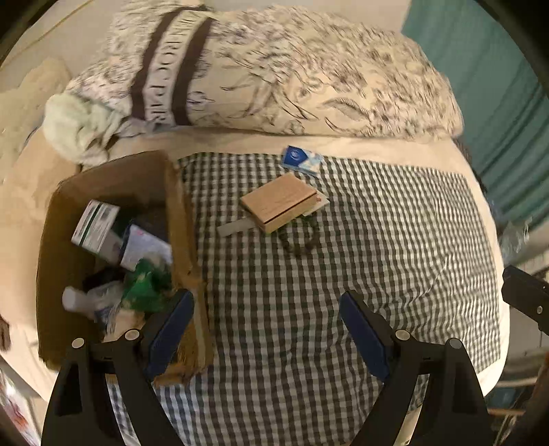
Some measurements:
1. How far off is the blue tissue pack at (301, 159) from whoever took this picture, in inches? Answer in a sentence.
The blue tissue pack at (301, 159) sits 15.6 inches from the camera.
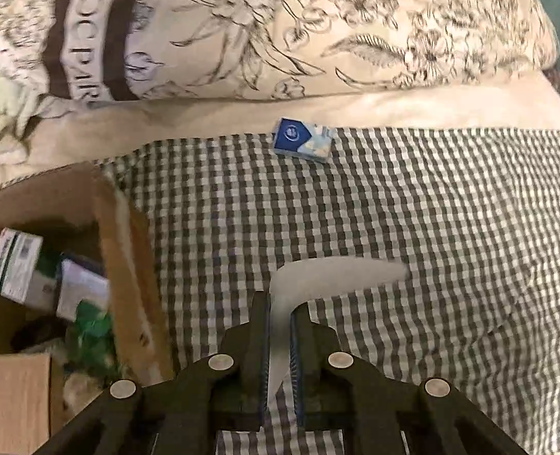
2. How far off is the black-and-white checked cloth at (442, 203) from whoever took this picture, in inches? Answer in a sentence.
The black-and-white checked cloth at (442, 203) sits 14.9 inches from the camera.
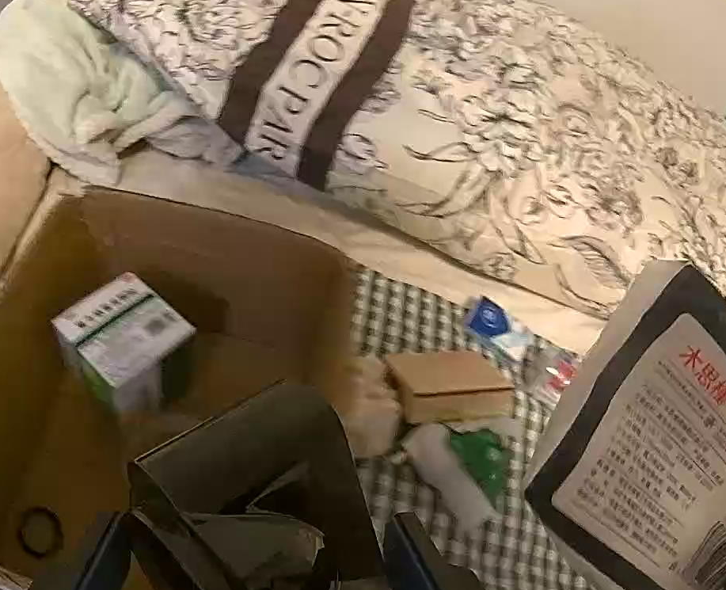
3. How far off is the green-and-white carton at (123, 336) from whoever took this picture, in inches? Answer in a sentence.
The green-and-white carton at (123, 336) sits 11.9 inches from the camera.
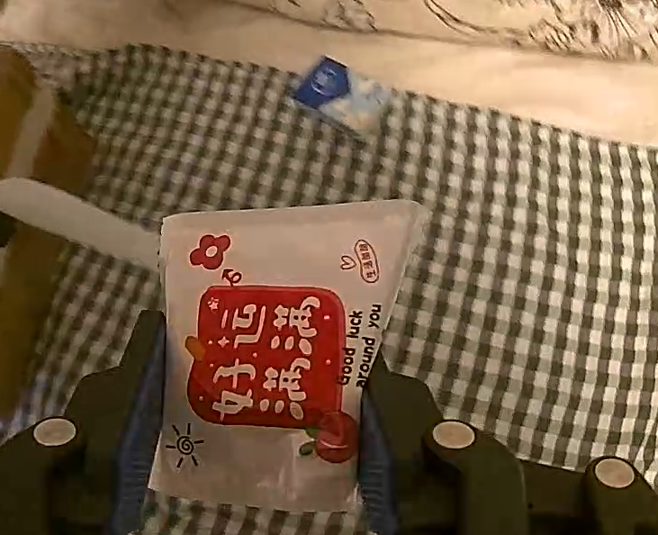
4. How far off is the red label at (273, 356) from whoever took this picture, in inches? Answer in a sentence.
The red label at (273, 356) sits 4.4 inches from the camera.
